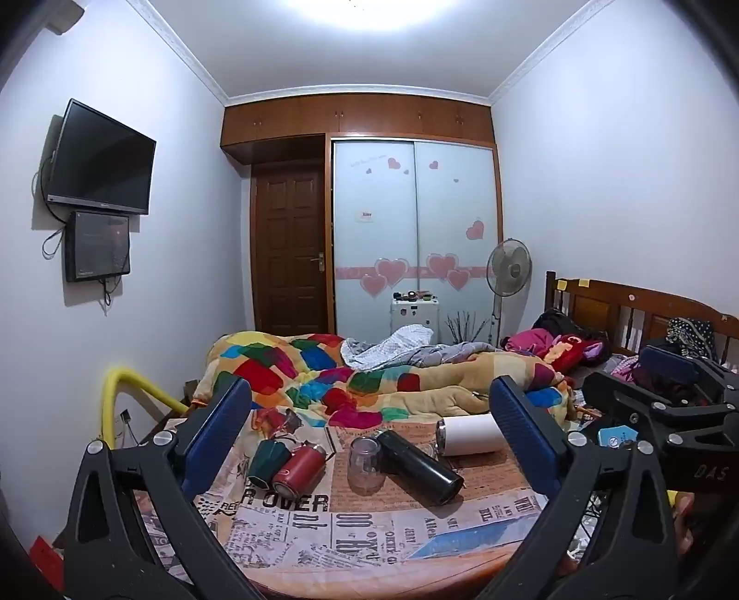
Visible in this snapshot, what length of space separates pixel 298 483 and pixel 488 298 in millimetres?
2384

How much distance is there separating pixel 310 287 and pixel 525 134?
254.6cm

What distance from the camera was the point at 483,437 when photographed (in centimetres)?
47.8

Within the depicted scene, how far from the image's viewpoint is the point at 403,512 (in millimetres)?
376

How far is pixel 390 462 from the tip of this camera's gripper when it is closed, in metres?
0.44

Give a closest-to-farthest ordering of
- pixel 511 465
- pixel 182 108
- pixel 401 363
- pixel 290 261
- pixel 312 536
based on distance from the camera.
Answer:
1. pixel 312 536
2. pixel 511 465
3. pixel 401 363
4. pixel 182 108
5. pixel 290 261

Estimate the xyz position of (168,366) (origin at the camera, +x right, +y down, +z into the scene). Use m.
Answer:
(-1.289, 0.443, 1.439)

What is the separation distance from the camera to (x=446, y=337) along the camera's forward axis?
8.007ft

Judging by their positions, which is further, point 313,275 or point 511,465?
point 313,275

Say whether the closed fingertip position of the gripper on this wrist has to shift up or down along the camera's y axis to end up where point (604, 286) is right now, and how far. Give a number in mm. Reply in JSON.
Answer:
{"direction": "up", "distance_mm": 90}

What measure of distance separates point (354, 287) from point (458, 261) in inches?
36.89

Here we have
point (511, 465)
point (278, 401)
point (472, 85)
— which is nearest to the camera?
point (511, 465)

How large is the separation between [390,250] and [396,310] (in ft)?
1.86

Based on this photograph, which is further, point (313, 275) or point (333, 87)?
point (313, 275)

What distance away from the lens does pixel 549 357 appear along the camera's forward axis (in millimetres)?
1085

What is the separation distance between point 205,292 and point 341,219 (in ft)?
4.27

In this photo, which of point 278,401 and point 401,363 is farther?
point 401,363

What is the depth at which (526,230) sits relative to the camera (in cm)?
198.0

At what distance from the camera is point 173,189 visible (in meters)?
1.49

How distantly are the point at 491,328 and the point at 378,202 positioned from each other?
142.0 cm

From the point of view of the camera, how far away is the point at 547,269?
1.74 metres

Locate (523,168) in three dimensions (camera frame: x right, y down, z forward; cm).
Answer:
(123.3, -103.4, 187.0)

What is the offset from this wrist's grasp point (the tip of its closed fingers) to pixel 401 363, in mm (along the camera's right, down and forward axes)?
(121, 224, 965)

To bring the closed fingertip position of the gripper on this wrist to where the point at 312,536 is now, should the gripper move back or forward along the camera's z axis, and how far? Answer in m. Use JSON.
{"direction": "forward", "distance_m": 0.194}

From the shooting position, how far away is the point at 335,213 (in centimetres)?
232.3

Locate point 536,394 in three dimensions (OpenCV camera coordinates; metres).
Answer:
(0.565, 0.329, 0.803)

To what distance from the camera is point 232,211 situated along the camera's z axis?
8.420 feet
